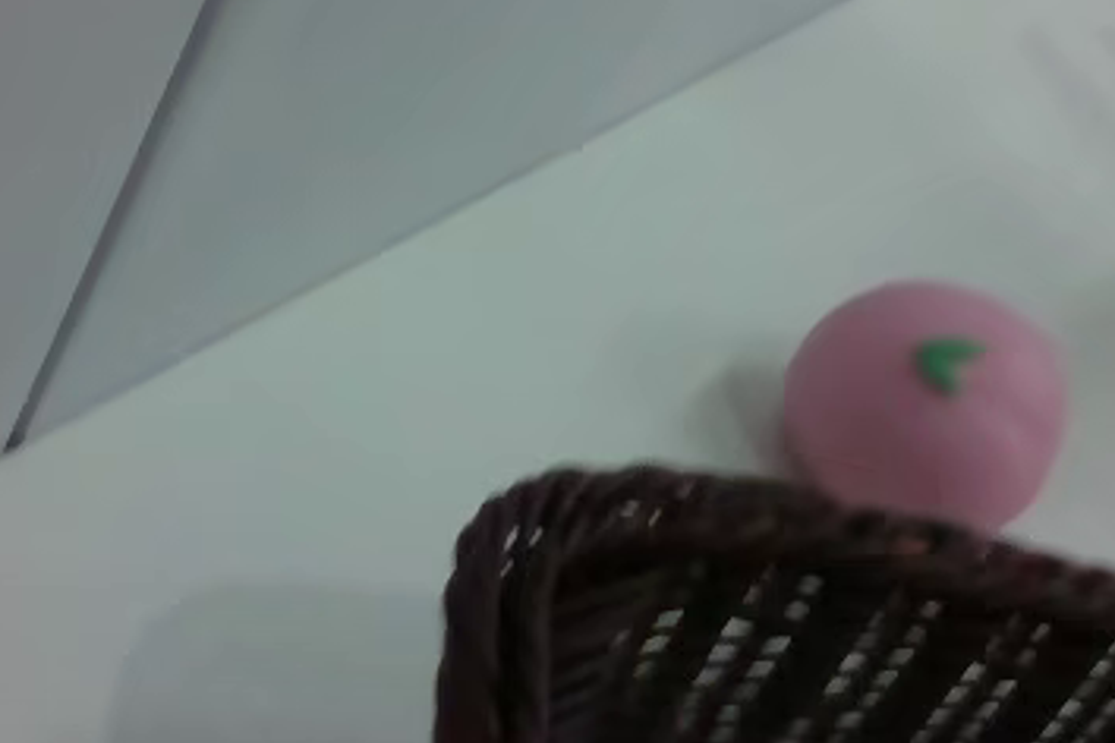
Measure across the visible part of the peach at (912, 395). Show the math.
Physical span ≈ 6.5 cm
Endpoints: (789, 368), (1063, 428)
Span in the image = √((1063 − 789)² + (428 − 368)²) = 280 px
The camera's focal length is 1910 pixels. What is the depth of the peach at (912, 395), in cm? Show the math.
Distance = focal length × physical span / span in the image = 1910 × 6.5 / 280 = 44.3 cm
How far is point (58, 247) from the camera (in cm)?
33.5
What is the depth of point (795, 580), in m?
0.320
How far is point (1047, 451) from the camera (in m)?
0.456
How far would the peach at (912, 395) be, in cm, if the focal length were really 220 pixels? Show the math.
Distance = focal length × physical span / span in the image = 220 × 6.5 / 280 = 5.1 cm
